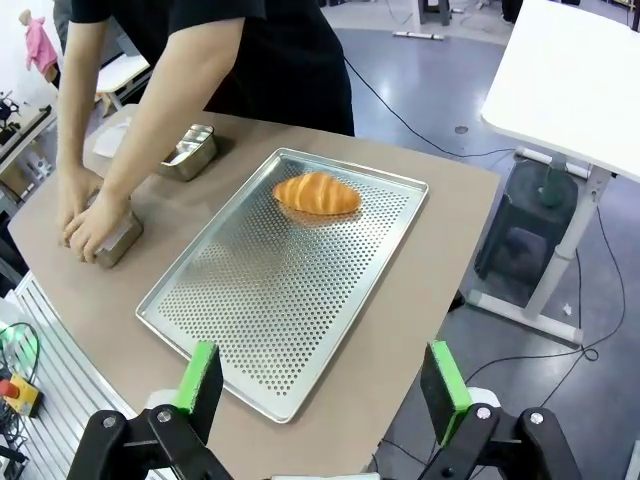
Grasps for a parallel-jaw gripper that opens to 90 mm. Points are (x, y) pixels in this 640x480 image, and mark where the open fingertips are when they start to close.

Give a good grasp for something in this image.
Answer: [[320, 349], [338, 371]]

